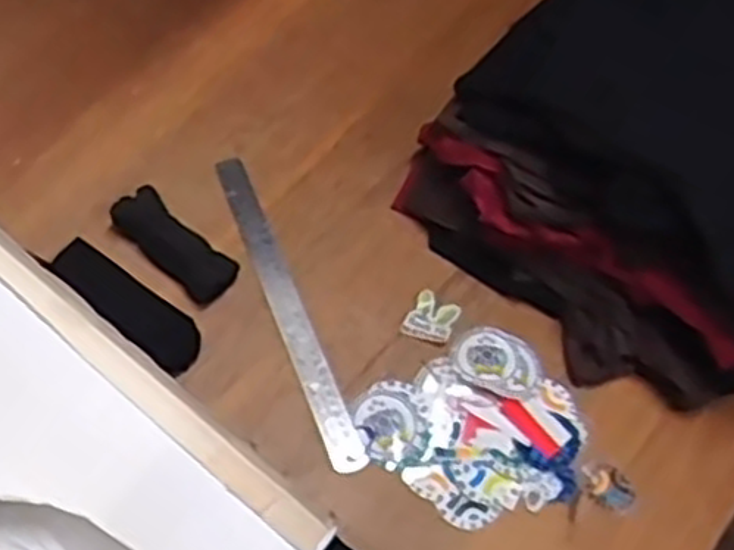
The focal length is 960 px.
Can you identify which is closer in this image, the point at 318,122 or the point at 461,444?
the point at 461,444

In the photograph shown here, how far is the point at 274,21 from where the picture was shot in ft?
3.432

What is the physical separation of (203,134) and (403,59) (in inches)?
9.15

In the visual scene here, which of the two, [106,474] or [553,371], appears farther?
[553,371]

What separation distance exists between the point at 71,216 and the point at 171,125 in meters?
0.137

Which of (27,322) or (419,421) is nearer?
(27,322)

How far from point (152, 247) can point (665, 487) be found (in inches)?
19.04

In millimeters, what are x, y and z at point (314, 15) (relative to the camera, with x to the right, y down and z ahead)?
(-59, -283, 1050)

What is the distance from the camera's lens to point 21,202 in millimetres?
889

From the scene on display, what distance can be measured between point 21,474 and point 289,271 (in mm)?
346

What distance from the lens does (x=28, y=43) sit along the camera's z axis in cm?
96.1

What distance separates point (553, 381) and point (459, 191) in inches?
7.23

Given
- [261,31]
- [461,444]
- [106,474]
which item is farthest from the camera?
[261,31]

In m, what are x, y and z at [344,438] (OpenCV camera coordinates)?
(-0.020, 0.138, 0.809)

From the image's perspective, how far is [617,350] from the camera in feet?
2.808

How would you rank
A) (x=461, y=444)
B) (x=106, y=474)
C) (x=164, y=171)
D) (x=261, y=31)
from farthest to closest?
(x=261, y=31) → (x=164, y=171) → (x=461, y=444) → (x=106, y=474)

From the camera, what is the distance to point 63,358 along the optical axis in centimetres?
62.6

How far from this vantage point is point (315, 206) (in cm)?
91.5

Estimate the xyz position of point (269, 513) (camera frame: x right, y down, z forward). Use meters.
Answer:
(-0.062, 0.152, 0.605)

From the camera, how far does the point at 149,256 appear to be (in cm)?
85.9

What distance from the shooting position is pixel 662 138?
3.997 feet

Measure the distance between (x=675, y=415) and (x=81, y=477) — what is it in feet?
1.696

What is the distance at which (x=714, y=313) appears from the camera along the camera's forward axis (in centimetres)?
80.6
